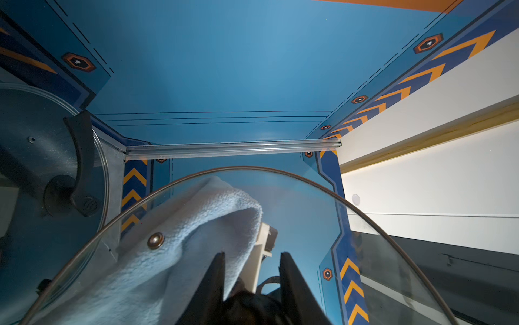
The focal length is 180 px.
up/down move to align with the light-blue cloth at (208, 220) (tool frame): 3 centimetres down.
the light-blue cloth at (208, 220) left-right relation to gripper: Left.
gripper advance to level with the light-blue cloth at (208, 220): 6 centimetres.
